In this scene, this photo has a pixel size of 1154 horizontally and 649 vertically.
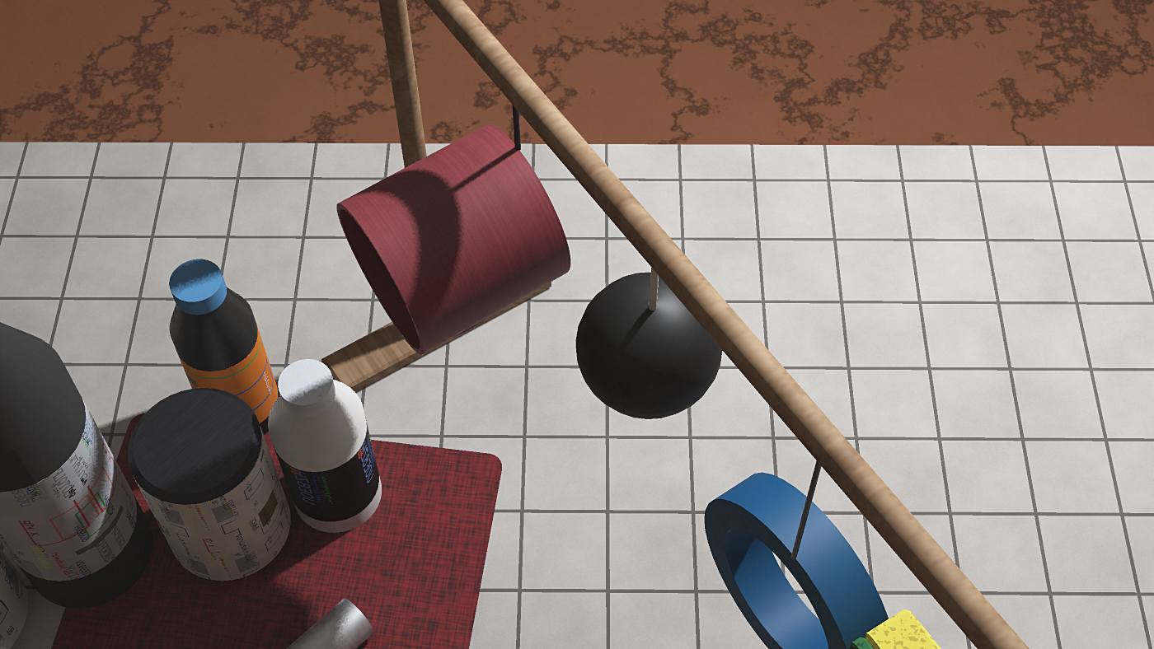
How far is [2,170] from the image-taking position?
109.3 cm

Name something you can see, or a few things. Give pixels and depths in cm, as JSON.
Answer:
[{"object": "ball", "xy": [645, 350], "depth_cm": 65.4}]

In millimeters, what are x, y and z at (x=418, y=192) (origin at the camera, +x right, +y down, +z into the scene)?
(-74, -61, 701)

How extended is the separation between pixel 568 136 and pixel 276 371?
0.415 m

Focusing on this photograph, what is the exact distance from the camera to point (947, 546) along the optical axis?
0.924 m

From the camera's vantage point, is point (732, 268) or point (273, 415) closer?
point (273, 415)

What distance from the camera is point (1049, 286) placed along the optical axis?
103.2 cm

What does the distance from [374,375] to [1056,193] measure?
49.9 cm

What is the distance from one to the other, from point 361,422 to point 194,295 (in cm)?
11.8

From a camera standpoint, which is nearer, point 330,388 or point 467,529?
point 330,388

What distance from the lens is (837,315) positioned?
1.020 meters

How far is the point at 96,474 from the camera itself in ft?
2.699

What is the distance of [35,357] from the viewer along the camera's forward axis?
29.76 inches

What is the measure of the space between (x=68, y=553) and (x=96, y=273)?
10.23 inches

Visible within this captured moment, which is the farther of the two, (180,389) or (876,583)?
(180,389)

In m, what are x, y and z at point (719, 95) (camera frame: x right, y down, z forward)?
(0.199, -0.322, 2.118)

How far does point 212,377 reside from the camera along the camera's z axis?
0.900m

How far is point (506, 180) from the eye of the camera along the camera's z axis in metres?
0.703
